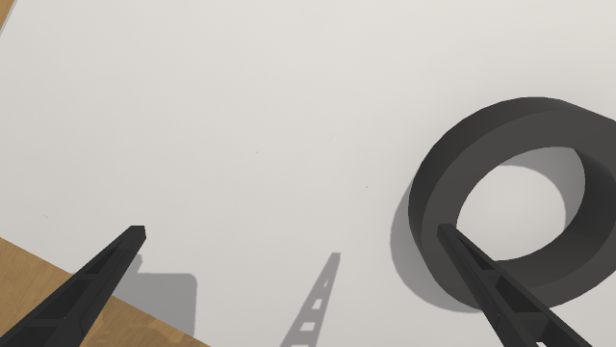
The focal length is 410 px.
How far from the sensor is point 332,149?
0.660 ft

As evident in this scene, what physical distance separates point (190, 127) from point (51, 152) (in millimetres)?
68

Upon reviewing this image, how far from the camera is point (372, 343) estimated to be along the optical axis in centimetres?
25.2

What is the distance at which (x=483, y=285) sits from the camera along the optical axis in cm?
10.4

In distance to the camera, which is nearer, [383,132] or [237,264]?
[383,132]

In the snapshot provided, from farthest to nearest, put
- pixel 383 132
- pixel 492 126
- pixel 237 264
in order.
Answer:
pixel 237 264, pixel 383 132, pixel 492 126

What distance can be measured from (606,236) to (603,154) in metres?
0.045

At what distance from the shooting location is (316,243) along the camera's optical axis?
0.222m

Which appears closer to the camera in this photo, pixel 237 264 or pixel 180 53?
pixel 180 53

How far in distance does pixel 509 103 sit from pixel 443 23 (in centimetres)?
4.8

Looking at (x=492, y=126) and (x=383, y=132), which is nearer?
(x=492, y=126)

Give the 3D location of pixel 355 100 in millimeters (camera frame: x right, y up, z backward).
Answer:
(22, 34, -192)

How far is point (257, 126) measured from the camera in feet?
0.640

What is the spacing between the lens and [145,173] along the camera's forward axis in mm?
203

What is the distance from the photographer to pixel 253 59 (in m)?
0.183

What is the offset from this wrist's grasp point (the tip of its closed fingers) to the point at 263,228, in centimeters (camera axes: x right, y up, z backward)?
(-1.9, -1.1, -8.4)

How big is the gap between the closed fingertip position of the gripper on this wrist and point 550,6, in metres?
0.149

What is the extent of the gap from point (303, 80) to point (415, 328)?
16.2 cm

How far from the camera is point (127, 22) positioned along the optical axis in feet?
0.574

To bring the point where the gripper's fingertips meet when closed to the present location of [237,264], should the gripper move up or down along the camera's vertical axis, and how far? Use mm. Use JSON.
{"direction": "down", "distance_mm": 31}

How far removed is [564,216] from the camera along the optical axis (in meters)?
0.221

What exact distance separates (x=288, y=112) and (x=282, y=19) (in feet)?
0.133

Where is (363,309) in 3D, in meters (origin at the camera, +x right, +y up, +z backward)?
(0.032, -0.080, -0.241)

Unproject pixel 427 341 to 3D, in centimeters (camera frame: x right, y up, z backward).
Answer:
(7.3, -10.3, -25.3)

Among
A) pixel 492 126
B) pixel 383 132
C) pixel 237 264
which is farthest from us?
pixel 237 264

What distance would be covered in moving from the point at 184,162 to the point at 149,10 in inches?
2.72

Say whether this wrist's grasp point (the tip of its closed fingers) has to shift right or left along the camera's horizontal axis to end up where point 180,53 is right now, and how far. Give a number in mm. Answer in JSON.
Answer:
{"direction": "left", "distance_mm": 51}
